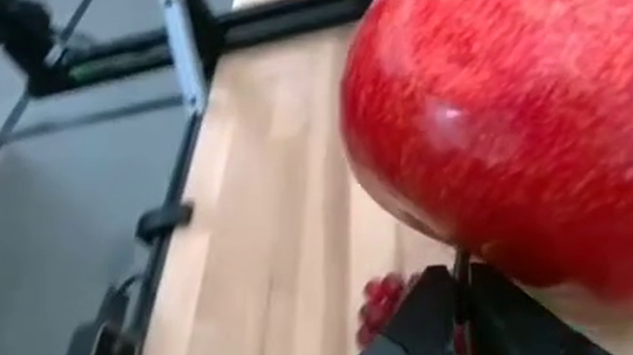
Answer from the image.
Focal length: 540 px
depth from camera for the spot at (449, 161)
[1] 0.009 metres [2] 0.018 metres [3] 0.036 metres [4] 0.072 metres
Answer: 4
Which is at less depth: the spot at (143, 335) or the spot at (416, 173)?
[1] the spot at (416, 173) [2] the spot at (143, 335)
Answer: 1
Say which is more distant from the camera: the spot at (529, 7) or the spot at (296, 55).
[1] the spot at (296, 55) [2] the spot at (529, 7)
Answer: 1
